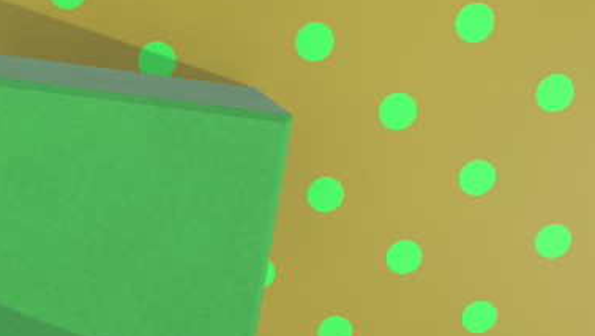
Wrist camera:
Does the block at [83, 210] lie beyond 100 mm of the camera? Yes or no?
No
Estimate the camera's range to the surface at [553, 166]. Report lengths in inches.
5.2 in
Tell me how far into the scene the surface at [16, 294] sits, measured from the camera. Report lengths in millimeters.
73 mm
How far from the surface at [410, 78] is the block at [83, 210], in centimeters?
7.4 cm
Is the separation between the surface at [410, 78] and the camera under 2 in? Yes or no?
No
